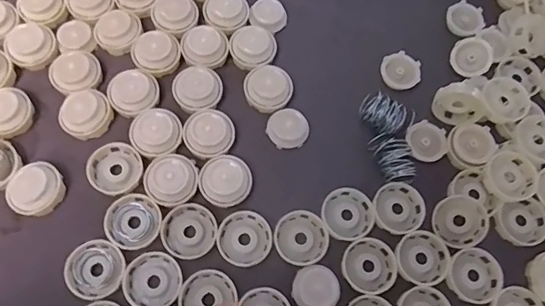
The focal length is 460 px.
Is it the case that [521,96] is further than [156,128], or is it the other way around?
[521,96]

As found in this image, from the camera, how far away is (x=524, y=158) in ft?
1.826

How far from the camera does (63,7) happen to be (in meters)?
0.595

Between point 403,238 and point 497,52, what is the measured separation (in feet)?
0.972

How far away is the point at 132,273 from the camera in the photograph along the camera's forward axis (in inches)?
19.78

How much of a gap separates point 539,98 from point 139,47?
1.713 ft

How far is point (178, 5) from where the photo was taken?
587 millimetres

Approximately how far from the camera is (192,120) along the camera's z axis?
54.6cm

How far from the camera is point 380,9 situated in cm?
66.3

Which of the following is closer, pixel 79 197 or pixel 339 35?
pixel 79 197

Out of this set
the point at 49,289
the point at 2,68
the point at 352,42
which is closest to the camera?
the point at 49,289

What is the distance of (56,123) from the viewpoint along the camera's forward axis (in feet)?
1.824

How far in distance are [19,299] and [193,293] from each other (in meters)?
0.184

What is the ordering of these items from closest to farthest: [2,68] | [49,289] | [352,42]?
[49,289]
[2,68]
[352,42]

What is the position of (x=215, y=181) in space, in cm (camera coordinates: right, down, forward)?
(-6.4, 3.2, 51.8)

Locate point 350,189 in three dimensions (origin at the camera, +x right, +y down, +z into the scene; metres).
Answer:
(0.095, 0.044, 0.552)

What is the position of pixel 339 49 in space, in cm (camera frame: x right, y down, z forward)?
(9.3, -14.4, 63.6)

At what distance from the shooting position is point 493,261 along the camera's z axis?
524 mm

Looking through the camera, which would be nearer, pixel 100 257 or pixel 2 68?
pixel 100 257

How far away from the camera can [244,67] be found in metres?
0.590

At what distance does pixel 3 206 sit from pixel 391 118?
465mm

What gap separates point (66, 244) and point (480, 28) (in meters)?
0.598

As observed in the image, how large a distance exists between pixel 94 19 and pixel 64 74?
0.088 metres
